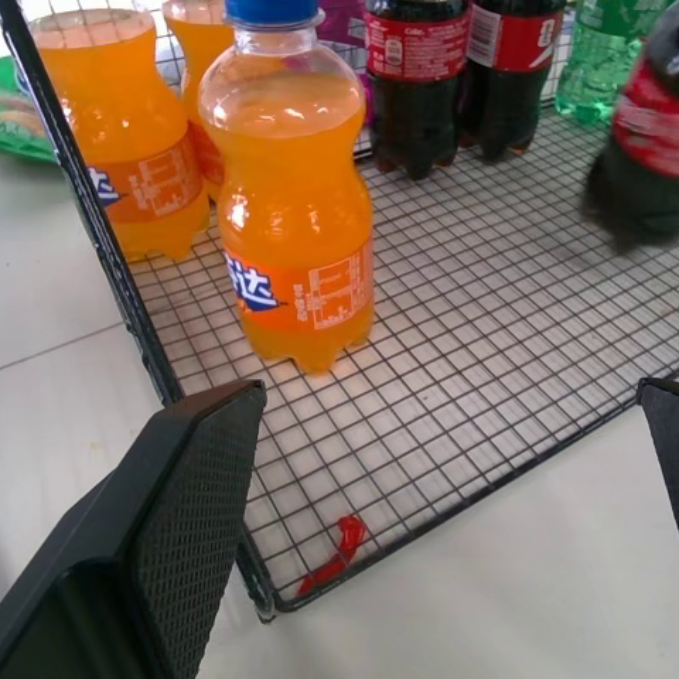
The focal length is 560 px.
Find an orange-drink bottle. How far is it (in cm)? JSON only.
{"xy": [290, 198], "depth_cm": 19.6}
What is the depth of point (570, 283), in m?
0.309
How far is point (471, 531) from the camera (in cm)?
21.1
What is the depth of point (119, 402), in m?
0.250
